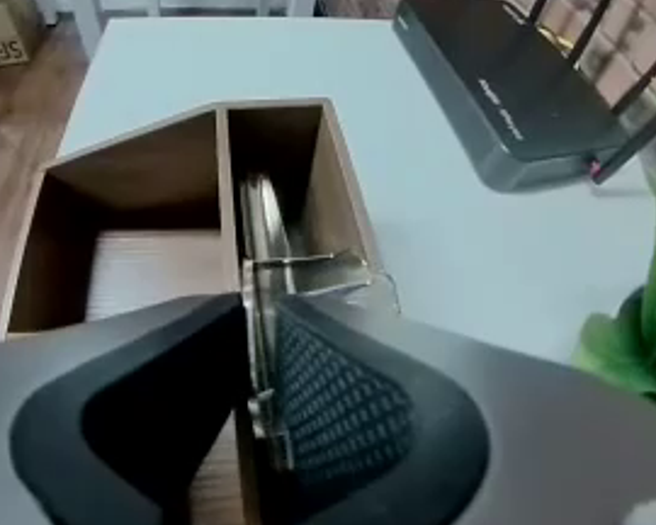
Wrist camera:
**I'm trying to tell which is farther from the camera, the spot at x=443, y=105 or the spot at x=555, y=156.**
The more distant is the spot at x=443, y=105.

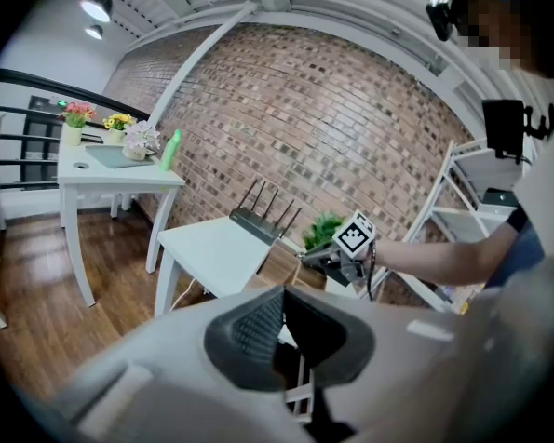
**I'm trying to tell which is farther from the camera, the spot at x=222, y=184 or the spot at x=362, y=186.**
The more distant is the spot at x=222, y=184.

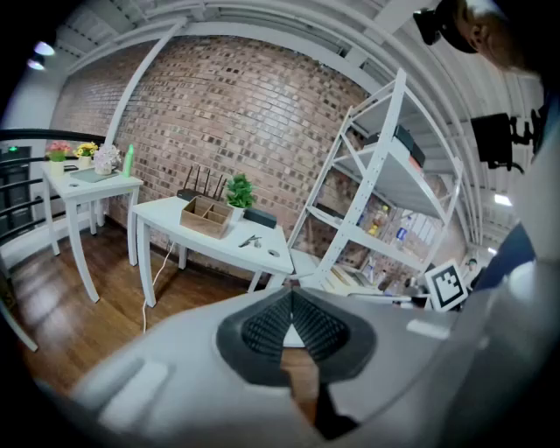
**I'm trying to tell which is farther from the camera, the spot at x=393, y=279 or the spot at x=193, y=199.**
The more distant is the spot at x=393, y=279.

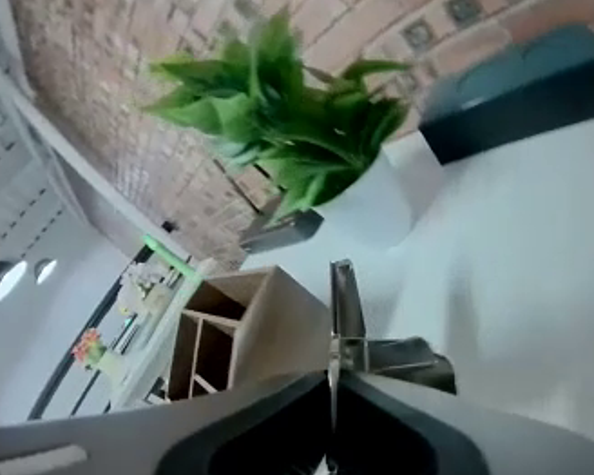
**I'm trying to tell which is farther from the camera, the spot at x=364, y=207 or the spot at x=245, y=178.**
The more distant is the spot at x=245, y=178.

